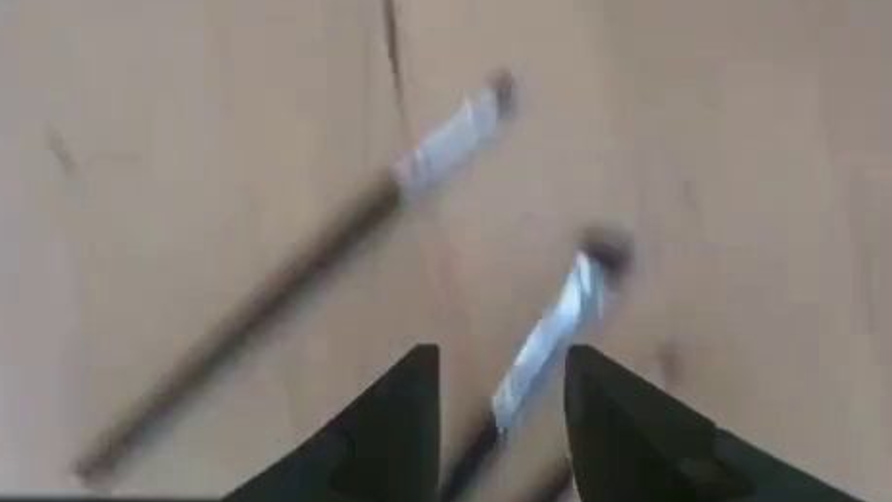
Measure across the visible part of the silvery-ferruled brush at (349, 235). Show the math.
Physical span ≈ 14.1 cm
Endpoints: (83, 477), (514, 87)
Span in the image = √((514 − 83)² + (477 − 87)²) = 581 px
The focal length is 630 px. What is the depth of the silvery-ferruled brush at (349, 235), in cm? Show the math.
Distance = focal length × physical span / span in the image = 630 × 14.1 / 581 = 15.3 cm
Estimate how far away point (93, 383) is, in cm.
15.1
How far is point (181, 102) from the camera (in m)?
0.15
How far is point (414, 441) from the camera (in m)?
0.07
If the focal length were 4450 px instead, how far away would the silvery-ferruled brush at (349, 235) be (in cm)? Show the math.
Distance = focal length × physical span / span in the image = 4450 × 14.1 / 581 = 108.0 cm
